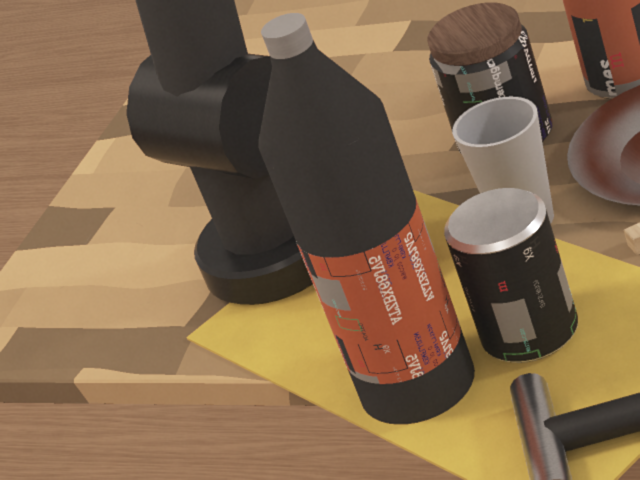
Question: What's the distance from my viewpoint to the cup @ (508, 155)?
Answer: 4.3 ft

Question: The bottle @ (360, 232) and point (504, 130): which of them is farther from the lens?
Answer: Point (504, 130)

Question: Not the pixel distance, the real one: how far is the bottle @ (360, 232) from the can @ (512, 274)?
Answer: 0.4 ft

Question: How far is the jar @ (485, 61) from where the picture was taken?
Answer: 4.6 ft

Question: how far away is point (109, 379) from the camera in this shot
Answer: 4.6 ft

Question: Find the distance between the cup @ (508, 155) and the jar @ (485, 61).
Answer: 0.4 ft

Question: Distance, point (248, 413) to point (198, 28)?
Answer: 3.6 ft

